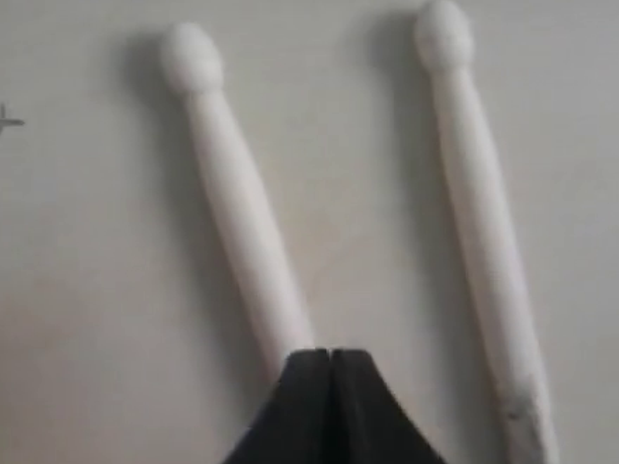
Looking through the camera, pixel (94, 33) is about 16.7 cm away.
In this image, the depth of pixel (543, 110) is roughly 17.9 cm.
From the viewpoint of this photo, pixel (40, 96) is 16.8 cm away.
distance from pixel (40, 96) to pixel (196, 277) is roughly 5.7 cm
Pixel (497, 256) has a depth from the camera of 18.1 cm.
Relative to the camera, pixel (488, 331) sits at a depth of 18.3 cm.
